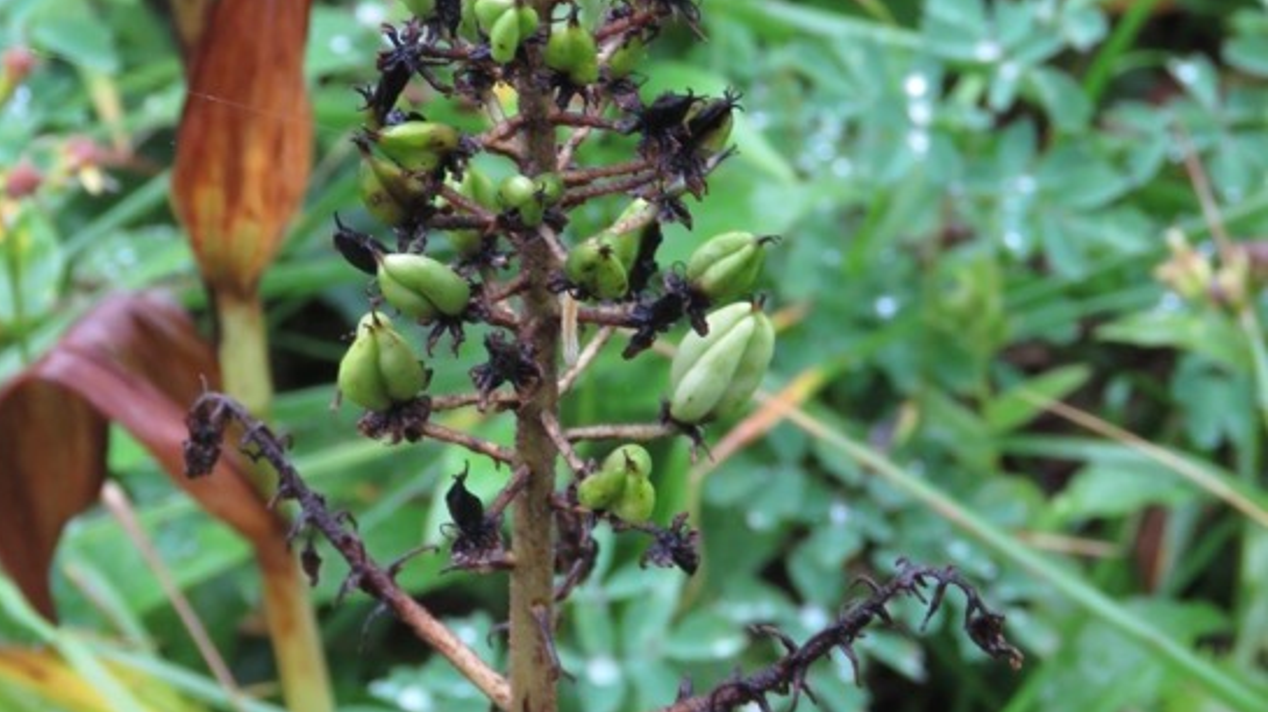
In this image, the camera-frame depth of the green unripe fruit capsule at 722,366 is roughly 40 cm.
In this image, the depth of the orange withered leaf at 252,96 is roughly 53 cm.
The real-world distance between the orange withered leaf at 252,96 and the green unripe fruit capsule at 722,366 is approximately 15 cm.
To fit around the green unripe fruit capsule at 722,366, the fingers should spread 1 cm.
